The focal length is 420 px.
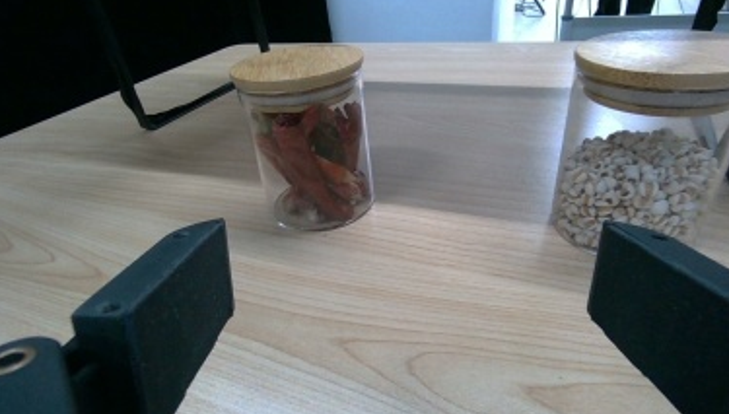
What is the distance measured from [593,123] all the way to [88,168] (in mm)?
398

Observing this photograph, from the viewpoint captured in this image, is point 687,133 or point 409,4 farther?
point 409,4

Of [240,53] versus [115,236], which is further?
[240,53]

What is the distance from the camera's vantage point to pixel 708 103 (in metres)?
0.166

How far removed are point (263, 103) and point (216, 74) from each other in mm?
463

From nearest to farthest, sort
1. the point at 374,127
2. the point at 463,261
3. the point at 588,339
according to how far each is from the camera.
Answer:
the point at 588,339, the point at 463,261, the point at 374,127

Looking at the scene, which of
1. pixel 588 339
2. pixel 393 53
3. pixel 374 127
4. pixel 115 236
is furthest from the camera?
pixel 393 53

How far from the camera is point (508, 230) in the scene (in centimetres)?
24.0

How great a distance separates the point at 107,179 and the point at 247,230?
0.168 metres

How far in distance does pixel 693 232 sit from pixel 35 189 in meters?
0.457

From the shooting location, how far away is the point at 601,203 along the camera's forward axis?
200 millimetres

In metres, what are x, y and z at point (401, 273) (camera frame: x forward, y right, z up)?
(0.219, 0.019, -0.034)

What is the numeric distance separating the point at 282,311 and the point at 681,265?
16.6 cm

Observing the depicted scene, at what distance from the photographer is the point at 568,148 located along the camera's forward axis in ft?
0.698

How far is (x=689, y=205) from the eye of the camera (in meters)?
0.187

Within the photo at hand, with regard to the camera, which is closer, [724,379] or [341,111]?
[724,379]

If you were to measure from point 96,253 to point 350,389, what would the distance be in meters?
0.194

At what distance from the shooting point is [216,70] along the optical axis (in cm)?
65.8

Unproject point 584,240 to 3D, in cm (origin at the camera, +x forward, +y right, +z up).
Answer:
(21.6, 11.4, -1.7)

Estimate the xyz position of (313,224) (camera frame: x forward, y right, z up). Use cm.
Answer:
(25.6, -3.0, -1.1)

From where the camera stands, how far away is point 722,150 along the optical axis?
0.179 m

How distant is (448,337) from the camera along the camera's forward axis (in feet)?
0.592

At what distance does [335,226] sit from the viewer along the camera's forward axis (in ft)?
0.848
